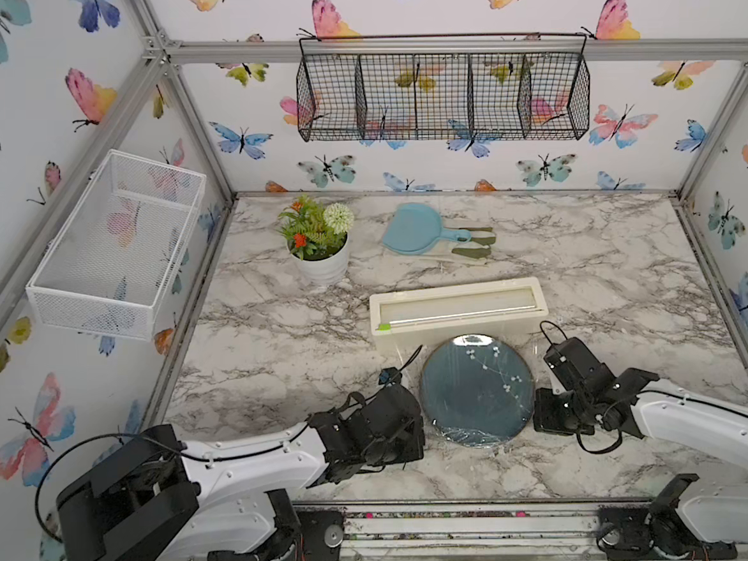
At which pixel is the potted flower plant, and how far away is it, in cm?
(316, 237), 90.4 cm
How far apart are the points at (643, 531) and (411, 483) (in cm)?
37.1
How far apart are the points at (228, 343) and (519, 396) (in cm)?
58.7
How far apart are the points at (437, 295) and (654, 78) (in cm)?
65.3
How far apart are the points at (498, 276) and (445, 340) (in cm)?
21.6
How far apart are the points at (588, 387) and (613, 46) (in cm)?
67.2
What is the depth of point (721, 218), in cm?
112.7
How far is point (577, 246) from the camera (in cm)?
113.3
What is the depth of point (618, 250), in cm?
112.3
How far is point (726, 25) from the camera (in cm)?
93.6
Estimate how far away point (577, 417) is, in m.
0.726
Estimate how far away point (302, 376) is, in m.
0.929
